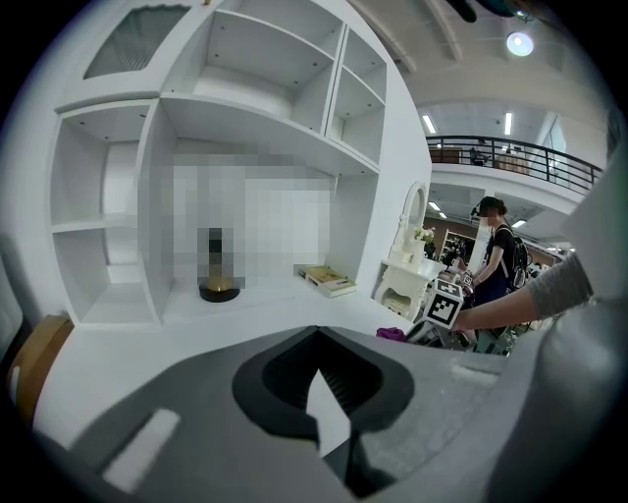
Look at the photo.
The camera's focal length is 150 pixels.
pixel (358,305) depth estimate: 53.6 cm
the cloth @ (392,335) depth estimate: 31.8 cm
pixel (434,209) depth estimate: 419.6 cm
